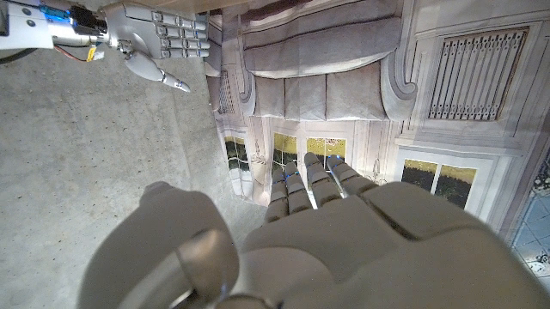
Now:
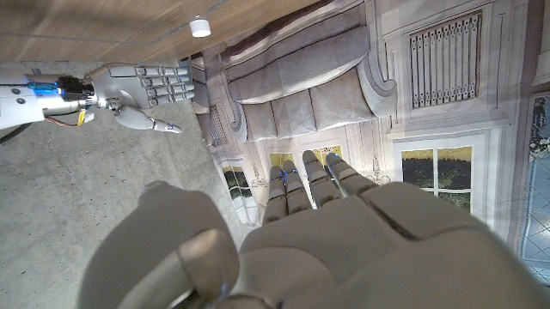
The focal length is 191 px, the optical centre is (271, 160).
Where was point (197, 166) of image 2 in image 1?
[199, 129]
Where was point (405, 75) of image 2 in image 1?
[428, 81]
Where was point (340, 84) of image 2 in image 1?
[359, 76]
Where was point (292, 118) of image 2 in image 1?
[303, 101]
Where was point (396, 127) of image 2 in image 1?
[406, 133]
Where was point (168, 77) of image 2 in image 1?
[184, 30]
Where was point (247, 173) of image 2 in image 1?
[248, 147]
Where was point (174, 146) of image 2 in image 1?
[179, 104]
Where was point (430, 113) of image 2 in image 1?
[444, 127]
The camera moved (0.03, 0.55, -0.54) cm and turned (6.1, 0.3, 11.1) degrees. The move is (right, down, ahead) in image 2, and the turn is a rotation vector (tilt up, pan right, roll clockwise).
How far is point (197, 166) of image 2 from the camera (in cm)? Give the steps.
Same point in image 1: (199, 129)
Lens distortion: small
With the camera's turn undone = (199, 129) rotated by (-6.1, -0.3, -11.1) degrees = (196, 164)
Parallax in y = 164 − 166 = -2 px, too small to triangulate
Estimated depth ≈ 100.8 cm
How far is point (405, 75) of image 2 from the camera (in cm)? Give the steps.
Same point in image 1: (428, 81)
Lens distortion: small, but non-square pixels can throw off triangulation
Estimated depth ≈ 54.2 cm
